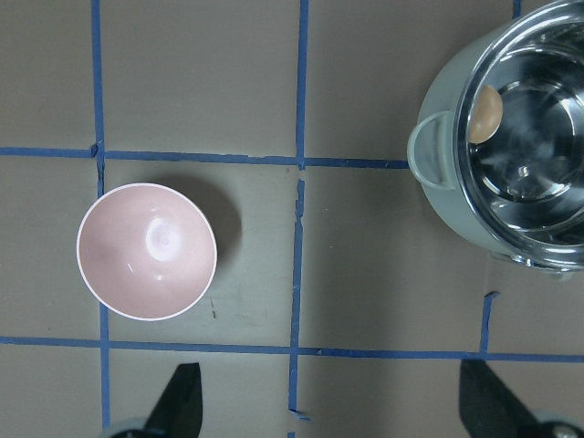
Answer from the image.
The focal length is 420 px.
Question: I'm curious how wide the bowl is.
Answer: 15 cm

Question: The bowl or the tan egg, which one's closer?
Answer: the tan egg

